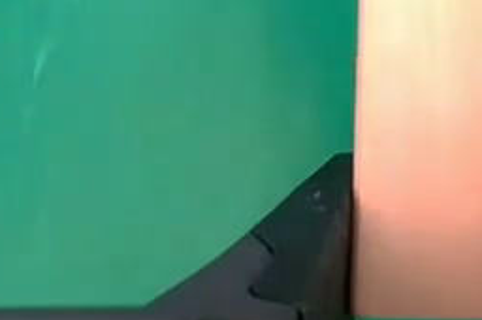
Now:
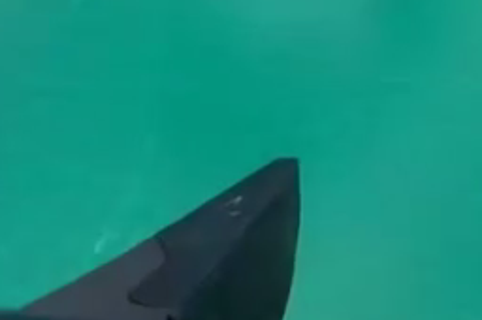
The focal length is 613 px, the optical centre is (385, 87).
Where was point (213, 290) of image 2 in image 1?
on the gripper
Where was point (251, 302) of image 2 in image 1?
on the gripper
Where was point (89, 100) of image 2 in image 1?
out of view
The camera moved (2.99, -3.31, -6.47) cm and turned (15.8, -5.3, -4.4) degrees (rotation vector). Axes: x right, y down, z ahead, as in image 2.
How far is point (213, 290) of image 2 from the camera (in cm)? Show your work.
Same point in image 1: it moves with the camera, so can't triangulate
Estimated depth ≈ 6.8 cm
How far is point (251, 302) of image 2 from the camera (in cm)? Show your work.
Same point in image 1: it moves with the camera, so can't triangulate
Estimated depth ≈ 8.0 cm
